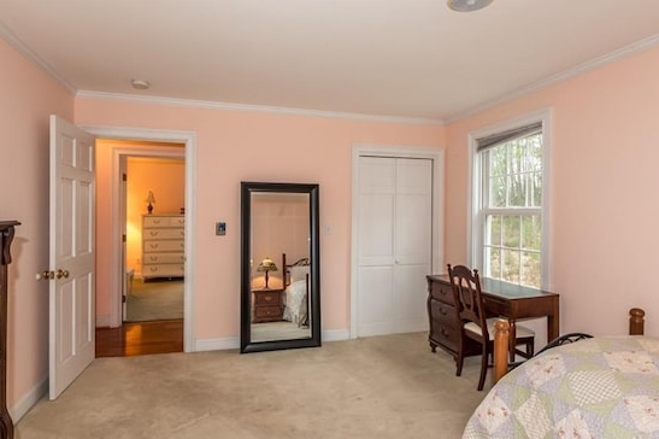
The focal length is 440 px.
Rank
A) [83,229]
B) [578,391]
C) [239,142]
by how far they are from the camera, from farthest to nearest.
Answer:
1. [239,142]
2. [83,229]
3. [578,391]

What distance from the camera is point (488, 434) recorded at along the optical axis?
2060 millimetres

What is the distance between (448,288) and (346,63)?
207 cm

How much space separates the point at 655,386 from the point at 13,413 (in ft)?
11.2

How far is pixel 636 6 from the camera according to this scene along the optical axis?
2.32 m

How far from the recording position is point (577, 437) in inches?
65.7

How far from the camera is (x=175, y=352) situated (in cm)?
414

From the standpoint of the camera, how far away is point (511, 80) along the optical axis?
352cm

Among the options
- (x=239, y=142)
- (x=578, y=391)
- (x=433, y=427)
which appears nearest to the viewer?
(x=578, y=391)

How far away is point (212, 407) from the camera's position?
2946 mm

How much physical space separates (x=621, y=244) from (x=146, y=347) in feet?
13.7

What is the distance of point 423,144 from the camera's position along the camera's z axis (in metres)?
4.90

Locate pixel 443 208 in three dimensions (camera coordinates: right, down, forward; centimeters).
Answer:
(129, -13, 494)

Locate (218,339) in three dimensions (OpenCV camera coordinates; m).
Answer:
(-1.08, 1.17, 4.21)

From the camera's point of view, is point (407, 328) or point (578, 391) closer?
point (578, 391)

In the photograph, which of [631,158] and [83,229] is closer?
[631,158]

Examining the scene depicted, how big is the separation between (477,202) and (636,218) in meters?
1.69

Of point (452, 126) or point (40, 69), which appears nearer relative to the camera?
point (40, 69)

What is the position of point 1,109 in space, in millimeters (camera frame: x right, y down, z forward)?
(-1932, -649, 2580)

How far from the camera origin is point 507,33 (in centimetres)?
263

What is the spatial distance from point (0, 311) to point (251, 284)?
2511 mm

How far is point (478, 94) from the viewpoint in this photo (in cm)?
392

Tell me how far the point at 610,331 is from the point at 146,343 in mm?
4140
